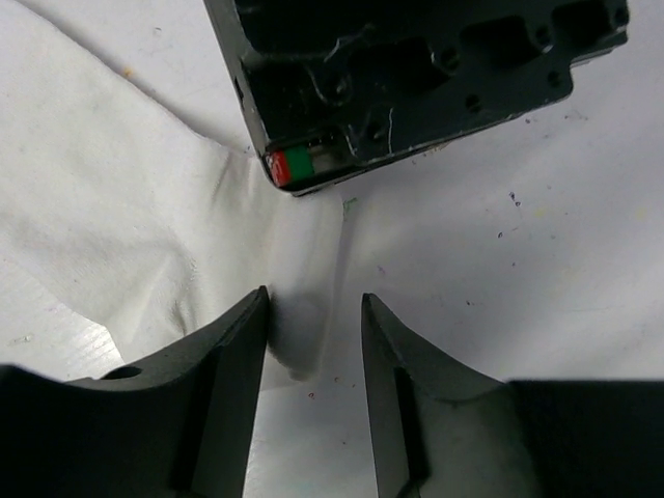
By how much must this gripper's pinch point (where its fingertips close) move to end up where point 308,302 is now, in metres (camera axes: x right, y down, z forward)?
(-0.002, 0.001, 0.003)

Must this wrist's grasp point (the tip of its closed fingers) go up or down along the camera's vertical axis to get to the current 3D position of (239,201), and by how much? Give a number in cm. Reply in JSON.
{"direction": "up", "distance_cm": 3.8}

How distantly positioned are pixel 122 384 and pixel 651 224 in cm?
20.0

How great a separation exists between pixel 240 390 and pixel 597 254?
153mm

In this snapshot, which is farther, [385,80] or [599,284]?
[599,284]

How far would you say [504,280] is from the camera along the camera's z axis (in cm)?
16.8

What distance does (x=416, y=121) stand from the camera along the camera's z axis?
0.068 meters

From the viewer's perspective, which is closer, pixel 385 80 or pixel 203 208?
pixel 385 80

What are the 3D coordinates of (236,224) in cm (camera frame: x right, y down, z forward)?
(-3.9, -1.1, 16.8)

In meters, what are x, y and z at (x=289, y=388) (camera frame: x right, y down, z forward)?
(-0.017, 0.056, 0.167)

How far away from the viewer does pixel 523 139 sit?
6.67 inches

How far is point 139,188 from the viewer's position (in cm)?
16.9

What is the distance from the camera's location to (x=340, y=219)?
159 millimetres

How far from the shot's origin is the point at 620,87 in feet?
0.557

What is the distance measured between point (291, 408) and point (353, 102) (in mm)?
137

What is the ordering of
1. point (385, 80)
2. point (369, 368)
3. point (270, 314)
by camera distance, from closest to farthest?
point (385, 80) < point (369, 368) < point (270, 314)

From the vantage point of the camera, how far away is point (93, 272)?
168 mm

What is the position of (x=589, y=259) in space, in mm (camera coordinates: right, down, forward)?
(108, 3, 168)

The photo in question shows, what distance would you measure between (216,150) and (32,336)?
0.109 m

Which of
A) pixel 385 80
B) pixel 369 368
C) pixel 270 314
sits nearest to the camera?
pixel 385 80

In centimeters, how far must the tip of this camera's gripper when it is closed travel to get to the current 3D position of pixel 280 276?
1.6

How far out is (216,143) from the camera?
16.9 centimetres

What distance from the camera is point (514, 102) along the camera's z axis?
7.4 centimetres

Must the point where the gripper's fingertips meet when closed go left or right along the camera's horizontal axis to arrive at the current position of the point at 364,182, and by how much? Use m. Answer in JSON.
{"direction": "right", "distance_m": 0.020}

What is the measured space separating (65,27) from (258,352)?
162 millimetres

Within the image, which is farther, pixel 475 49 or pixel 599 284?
pixel 599 284

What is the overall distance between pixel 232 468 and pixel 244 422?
0.013 metres
